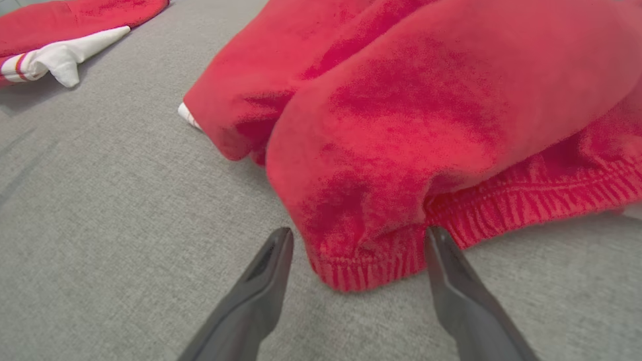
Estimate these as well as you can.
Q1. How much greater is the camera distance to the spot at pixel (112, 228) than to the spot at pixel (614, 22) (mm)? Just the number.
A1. 76

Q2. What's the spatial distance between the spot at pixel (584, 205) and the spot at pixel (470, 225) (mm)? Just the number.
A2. 38

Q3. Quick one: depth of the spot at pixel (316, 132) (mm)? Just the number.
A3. 102

